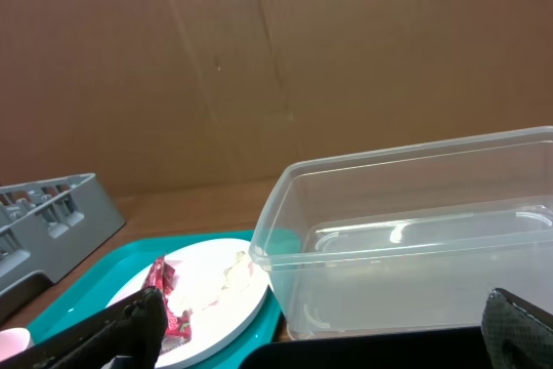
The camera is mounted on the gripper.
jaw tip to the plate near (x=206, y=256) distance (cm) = 37
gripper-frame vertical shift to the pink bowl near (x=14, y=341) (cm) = down by 19
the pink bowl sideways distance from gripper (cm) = left by 29
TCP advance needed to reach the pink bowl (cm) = 15
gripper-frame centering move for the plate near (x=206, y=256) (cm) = left by 15; down by 19
